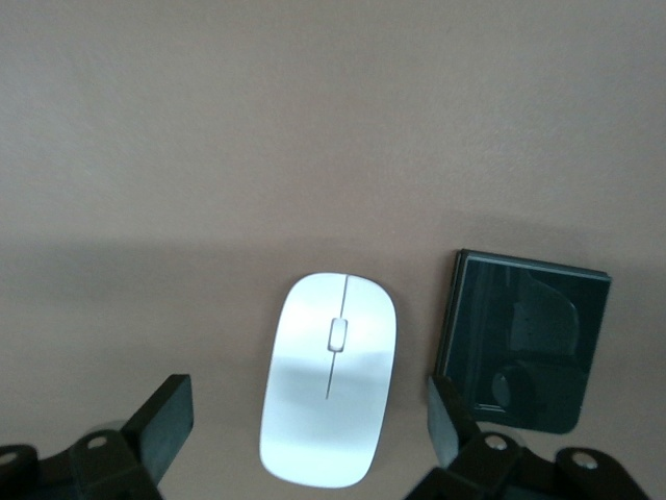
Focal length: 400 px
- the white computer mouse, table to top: 0.024 metres
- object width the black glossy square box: 0.070 metres
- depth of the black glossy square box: 0.188 metres
